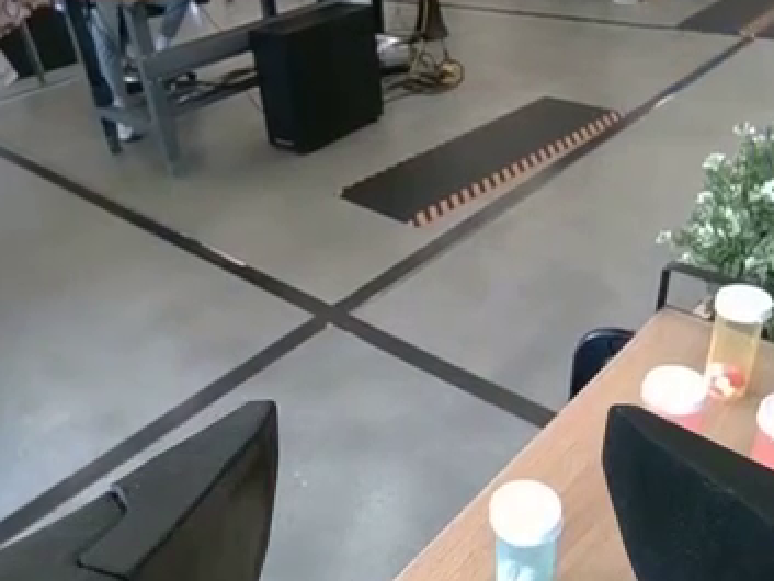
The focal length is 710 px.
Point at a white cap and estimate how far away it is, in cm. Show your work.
Location: (525, 505)
Opposite edges: (490, 514), (560, 514)
Apparent size = 560 − 490 = 70 px
Physical size ≈ 2.7 cm
Depth = focal length × physical size ÷ apparent size = 710 × 2.7 ÷ 70 = 27.4 cm
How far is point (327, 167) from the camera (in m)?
3.182
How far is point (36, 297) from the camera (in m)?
2.482
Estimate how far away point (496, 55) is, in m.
4.306
